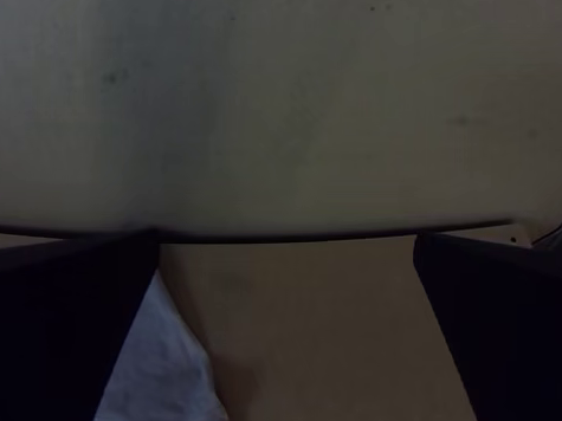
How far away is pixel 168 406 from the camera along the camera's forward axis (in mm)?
303

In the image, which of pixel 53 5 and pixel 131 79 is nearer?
pixel 53 5

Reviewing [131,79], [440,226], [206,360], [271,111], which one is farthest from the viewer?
[440,226]

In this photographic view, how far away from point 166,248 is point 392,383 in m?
0.241

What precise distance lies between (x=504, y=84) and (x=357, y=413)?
28.4 centimetres

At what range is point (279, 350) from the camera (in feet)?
1.101

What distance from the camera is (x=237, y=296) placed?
0.362 meters

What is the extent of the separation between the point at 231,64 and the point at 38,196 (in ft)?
0.842

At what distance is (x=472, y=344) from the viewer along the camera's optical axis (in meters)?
0.080

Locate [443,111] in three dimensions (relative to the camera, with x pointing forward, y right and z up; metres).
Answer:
(0.280, 0.121, 0.071)

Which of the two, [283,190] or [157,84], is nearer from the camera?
[157,84]

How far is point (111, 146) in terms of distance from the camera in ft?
0.987

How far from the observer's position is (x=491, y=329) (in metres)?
0.073

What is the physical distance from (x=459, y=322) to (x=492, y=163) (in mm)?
298

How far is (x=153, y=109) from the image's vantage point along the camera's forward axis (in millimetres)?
271

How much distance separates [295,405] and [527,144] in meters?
0.300

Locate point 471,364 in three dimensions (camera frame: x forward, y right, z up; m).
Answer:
(0.080, 0.042, -0.037)

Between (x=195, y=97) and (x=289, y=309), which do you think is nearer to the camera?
(x=195, y=97)

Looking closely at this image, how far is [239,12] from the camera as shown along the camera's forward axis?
21.2 centimetres

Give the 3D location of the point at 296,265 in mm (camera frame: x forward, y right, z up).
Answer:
(380, 14, -52)

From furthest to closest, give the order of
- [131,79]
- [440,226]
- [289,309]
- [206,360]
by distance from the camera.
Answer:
1. [440,226]
2. [289,309]
3. [206,360]
4. [131,79]

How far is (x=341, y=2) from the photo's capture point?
0.682ft

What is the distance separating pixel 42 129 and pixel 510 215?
0.474 m
